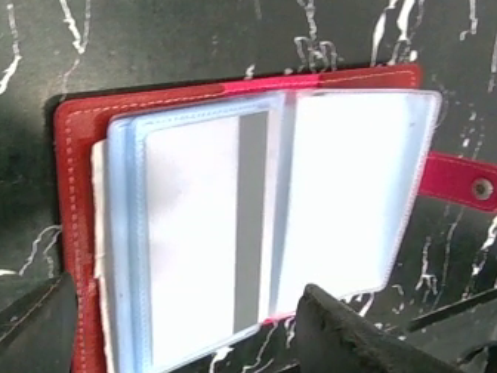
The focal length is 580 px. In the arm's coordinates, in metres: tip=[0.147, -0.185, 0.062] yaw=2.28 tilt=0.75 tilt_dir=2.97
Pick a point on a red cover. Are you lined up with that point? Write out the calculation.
Red cover: at (80, 120)
Where the gripper would land if lowered straight down: (108, 237)
Gap right in the image ~ -0.004 m
Gap up in the image ~ 0.037 m
Image right, in the arm's axes = (cos(yaw), sin(yaw)) = (cos(2.28), sin(2.28)) = (-0.651, 0.759)
Image up, in the arm's axes = (-sin(yaw), cos(yaw)) = (-0.759, -0.651)
Move = gap right * image right + gap up * image up = -0.004 * (-0.651, 0.759) + 0.037 * (-0.759, -0.651) = (-0.025, -0.027) m
Goal = tip + move = (0.147, -0.185) + (-0.025, -0.027) = (0.122, -0.212) m
Length of the move = sqrt((-0.025)**2 + (-0.027)**2) = 0.037 m
Lined up (within 0.02 m)? 0.037 >= 0.02, so no
